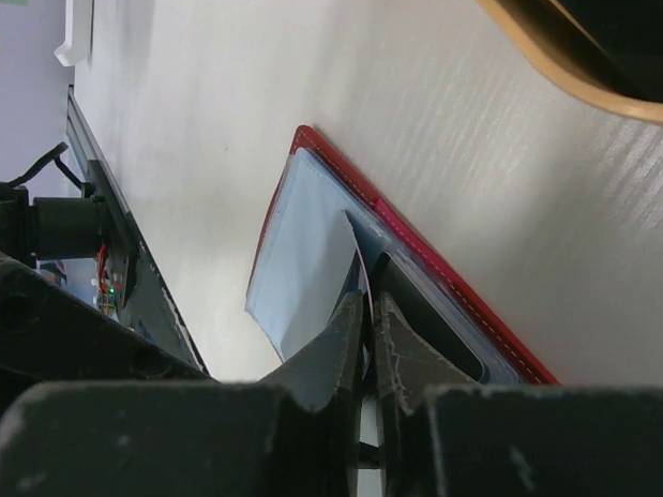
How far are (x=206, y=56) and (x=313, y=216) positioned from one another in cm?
16.1

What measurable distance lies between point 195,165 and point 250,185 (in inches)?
3.11

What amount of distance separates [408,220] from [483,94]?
4.7 centimetres

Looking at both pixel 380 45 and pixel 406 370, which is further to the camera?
pixel 380 45

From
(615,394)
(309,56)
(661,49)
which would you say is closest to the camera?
(615,394)

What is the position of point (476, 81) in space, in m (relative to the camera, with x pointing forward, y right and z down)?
(0.131, 0.042, -0.048)

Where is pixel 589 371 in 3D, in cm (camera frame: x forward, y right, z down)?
(10.8, 6.3, 3.0)

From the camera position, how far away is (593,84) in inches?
2.58

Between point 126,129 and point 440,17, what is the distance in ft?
1.259

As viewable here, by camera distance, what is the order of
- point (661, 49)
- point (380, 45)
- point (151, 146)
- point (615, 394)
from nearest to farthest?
point (615, 394) → point (661, 49) → point (380, 45) → point (151, 146)

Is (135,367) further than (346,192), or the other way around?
(346,192)

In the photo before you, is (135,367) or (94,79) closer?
(135,367)

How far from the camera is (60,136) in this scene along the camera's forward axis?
736mm

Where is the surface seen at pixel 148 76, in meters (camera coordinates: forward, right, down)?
(0.388, -0.147, -0.139)

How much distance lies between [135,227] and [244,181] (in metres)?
0.226

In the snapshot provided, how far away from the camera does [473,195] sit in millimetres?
133

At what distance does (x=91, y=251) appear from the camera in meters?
0.486

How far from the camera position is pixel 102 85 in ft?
1.715

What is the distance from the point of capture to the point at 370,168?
171 mm

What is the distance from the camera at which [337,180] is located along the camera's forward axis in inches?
7.01

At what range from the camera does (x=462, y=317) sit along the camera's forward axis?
0.133 m

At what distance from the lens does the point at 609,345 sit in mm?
104

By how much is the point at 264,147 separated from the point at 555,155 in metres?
0.155
